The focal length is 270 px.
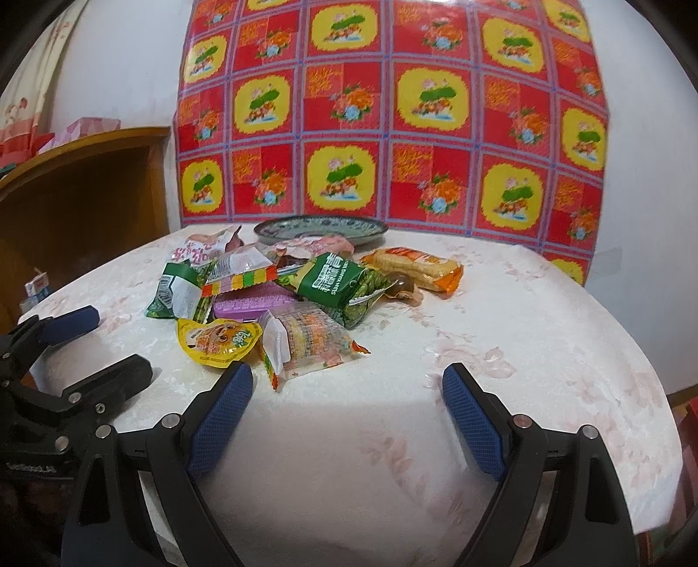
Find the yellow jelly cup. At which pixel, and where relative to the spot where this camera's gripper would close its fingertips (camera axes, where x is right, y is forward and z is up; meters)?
(220, 340), offset (-0.064, -0.011, 0.013)

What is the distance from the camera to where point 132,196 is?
0.450 m

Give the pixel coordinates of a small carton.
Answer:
(37, 286)

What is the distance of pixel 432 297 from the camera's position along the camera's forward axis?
20.4 centimetres

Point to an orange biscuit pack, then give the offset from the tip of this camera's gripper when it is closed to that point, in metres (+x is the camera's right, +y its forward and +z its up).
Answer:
(415,266), offset (0.052, 0.084, 0.057)

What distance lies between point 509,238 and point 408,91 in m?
0.299

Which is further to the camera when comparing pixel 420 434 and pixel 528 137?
pixel 528 137

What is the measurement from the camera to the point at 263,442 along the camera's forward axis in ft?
0.291

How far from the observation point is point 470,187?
38.2 centimetres

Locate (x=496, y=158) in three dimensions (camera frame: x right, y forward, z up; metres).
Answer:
(0.236, 0.348, 0.215)

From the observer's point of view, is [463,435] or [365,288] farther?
[365,288]

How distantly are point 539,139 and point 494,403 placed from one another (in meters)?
0.457

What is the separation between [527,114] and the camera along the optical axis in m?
0.296

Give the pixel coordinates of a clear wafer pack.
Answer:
(306, 338)

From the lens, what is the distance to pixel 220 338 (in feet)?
0.390

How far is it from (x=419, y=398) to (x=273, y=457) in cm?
6.8

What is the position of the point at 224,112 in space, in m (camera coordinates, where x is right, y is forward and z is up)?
(-0.241, 0.388, 0.345)

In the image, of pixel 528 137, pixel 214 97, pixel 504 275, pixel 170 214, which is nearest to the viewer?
pixel 504 275

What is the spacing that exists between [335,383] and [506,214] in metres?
0.416

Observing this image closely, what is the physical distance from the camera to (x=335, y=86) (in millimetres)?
345

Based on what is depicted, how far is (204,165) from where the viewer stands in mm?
443
